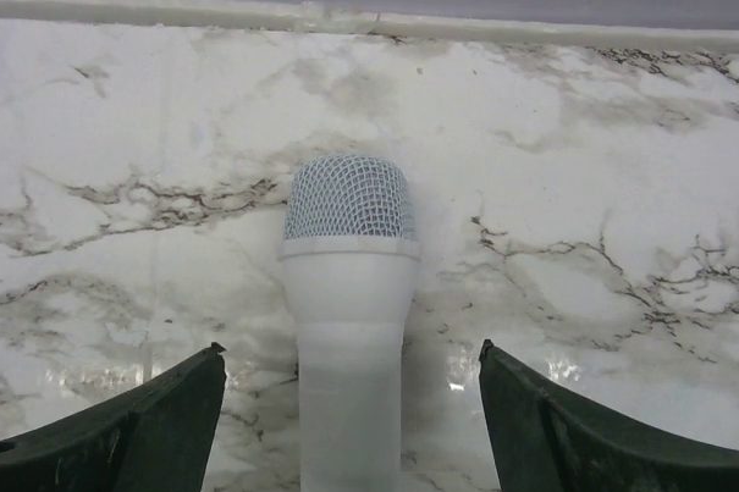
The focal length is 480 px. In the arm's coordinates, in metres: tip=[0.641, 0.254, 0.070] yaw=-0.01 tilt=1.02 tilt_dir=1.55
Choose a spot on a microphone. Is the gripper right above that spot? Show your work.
Microphone: at (349, 256)
Where the gripper would land: (351, 359)
Error right in the picture ≈ 0.000 m
Error up in the picture ≈ 0.031 m
Picture right, in the arm's axes = (cos(yaw), sin(yaw)) = (cos(-0.01), sin(-0.01)) = (1.000, -0.010)
Picture up, in the arm's axes = (-sin(yaw), cos(yaw)) = (0.010, 1.000)
Move = error right × picture right + error up × picture up = 0.000 × (1.000, -0.010) + 0.031 × (0.010, 1.000) = (0.000, 0.031) m
Goal = tip + move = (0.641, 0.254) + (0.000, 0.031) = (0.641, 0.285) m
Distance to move = √(0.000² + 0.031²) = 0.031 m
Lined up (within 0.02 m)? 0.031 ≥ 0.02, so no
